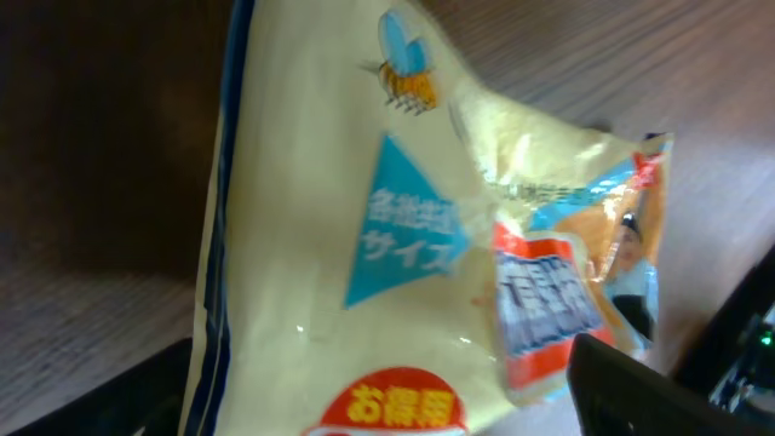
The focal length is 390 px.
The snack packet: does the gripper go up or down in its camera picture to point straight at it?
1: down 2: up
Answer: 2
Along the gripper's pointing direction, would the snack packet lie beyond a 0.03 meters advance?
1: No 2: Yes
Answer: 1
